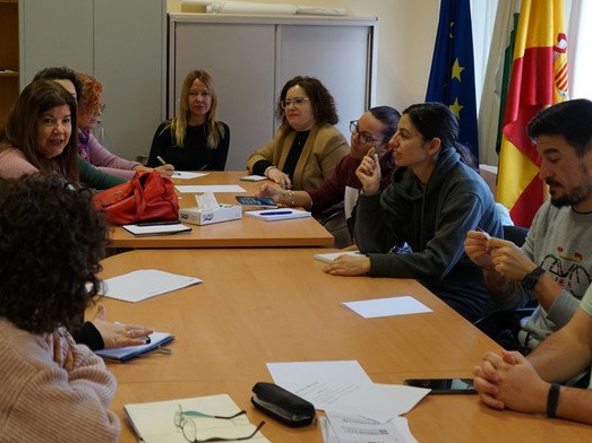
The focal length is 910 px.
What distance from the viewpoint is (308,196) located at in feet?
15.6

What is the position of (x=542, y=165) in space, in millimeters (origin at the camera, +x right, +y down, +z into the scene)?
(738, -168, 2758)

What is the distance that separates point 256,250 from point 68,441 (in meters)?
2.06

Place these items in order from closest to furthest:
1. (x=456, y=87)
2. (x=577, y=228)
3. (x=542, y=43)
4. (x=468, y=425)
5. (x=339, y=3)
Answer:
(x=468, y=425) < (x=577, y=228) < (x=542, y=43) < (x=456, y=87) < (x=339, y=3)

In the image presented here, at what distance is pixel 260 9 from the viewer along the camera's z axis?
6.43 m

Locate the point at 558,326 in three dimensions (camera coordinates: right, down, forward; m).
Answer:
(0.75, 0.30, 2.64)

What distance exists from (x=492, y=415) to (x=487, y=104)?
12.0 feet

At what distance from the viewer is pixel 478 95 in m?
5.77

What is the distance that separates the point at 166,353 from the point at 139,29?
4.23 metres

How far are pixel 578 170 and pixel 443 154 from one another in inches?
31.3

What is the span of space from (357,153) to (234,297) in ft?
6.17

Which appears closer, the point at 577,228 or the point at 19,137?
the point at 577,228

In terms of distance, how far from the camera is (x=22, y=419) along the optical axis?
4.99 feet

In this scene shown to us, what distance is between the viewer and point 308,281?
3.05 meters

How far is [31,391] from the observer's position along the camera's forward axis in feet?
5.02

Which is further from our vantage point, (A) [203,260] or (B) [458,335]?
(A) [203,260]

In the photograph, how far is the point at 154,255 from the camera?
11.0 feet

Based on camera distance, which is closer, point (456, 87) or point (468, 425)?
point (468, 425)

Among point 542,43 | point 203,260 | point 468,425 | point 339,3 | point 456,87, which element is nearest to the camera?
point 468,425

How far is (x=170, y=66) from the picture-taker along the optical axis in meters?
6.26

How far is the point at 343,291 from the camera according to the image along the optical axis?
2946 mm

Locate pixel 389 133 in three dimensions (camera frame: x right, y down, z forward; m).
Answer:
(0.46, -0.43, 4.48)

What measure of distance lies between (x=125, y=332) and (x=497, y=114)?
11.8ft
